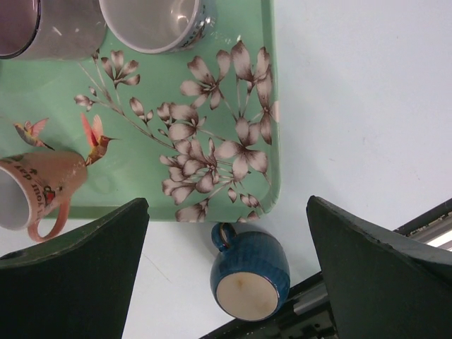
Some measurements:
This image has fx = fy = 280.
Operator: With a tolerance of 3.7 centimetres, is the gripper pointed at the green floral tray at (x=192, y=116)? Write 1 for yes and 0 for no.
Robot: 0
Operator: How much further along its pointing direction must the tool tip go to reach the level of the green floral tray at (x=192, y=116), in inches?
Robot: 5.6 inches
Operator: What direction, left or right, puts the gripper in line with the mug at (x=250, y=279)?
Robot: right
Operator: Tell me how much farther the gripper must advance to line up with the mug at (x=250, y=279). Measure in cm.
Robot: 0.6 centimetres
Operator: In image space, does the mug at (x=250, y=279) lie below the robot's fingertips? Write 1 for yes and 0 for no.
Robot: 1
